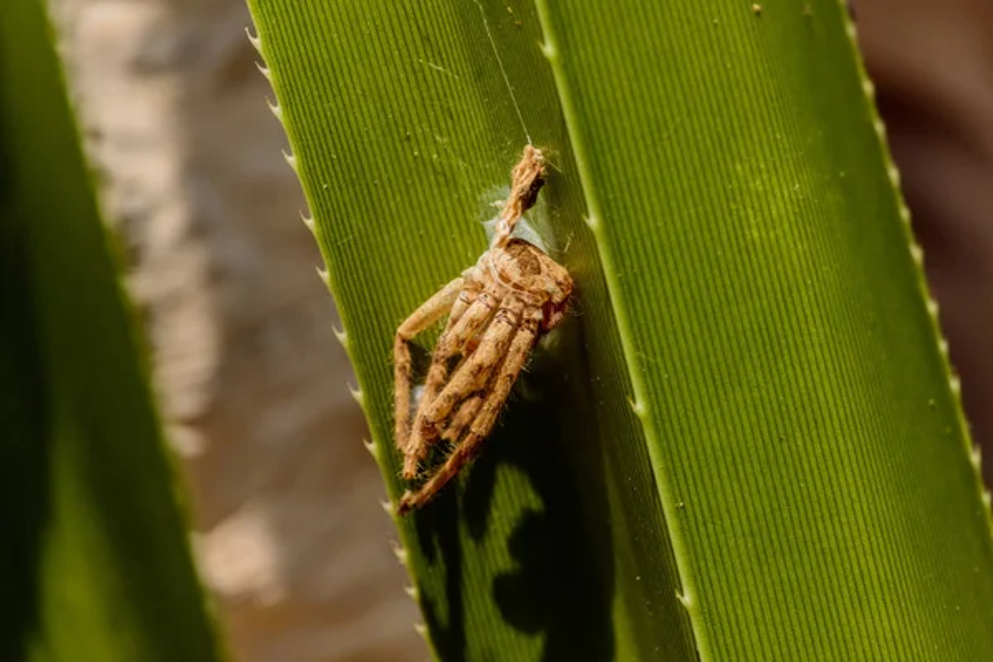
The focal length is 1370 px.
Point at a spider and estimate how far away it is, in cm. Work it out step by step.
Location: (477, 341)
Edge pixels: (401, 513), (543, 156)
Apparent span = sqrt((543 - 401)^2 + (513 - 156)^2) = 384 px
Physical span ≈ 4.4 cm
Depth = focal length * physical span / apparent span = 1370 * 4.4 / 384 = 15.7 cm
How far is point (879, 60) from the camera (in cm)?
19.7
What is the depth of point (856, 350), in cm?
15.3
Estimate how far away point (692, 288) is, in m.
0.148
